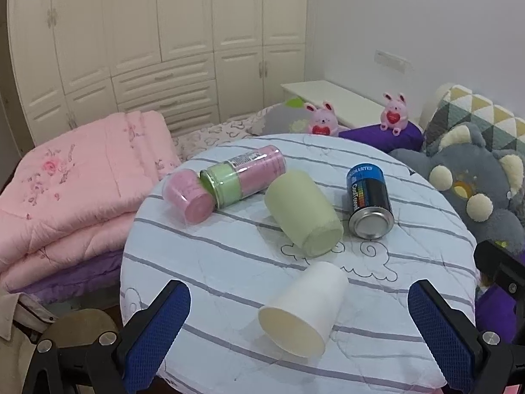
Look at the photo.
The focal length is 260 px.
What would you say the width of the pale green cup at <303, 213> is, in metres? 0.071 m
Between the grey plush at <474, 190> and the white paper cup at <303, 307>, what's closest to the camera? The white paper cup
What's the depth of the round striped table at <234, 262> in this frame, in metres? 0.333 m
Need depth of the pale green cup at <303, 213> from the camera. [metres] 0.328 m
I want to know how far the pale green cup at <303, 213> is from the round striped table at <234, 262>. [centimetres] 11.0 cm
